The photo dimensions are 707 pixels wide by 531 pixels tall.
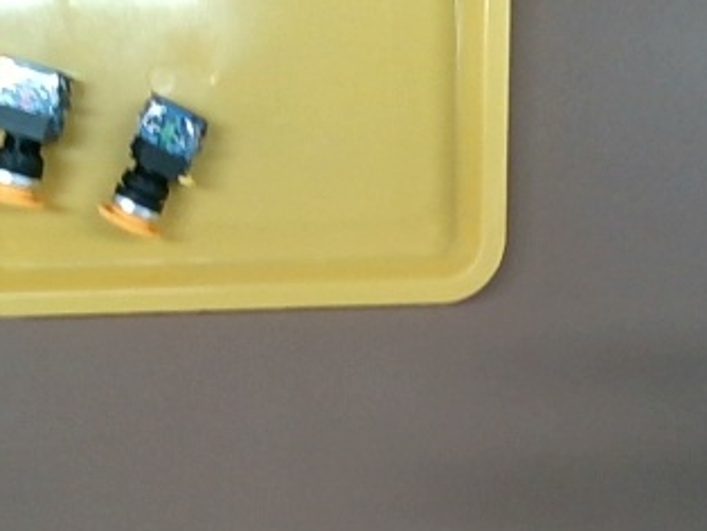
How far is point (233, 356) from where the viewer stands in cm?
54.1

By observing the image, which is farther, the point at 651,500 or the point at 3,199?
the point at 651,500

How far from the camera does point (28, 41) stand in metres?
0.512

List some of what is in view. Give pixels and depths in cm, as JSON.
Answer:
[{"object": "yellow tray", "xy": [323, 88], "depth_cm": 52.0}]

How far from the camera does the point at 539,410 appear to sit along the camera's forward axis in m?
0.549

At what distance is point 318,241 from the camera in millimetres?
533

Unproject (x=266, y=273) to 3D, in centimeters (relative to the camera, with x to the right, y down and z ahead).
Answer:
(-5.2, 0.6, 52.2)

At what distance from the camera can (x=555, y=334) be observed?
0.542 meters

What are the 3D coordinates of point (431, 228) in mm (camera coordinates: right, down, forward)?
(46, -21, 533)

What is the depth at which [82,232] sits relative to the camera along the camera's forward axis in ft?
1.737

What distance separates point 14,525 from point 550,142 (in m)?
0.419

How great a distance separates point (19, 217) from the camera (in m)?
0.527

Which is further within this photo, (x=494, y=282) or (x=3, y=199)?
(x=494, y=282)

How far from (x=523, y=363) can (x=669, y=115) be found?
16.9 cm

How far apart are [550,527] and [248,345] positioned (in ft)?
0.757

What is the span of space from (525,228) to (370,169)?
10.0 cm

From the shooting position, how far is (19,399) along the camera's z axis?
54.3cm
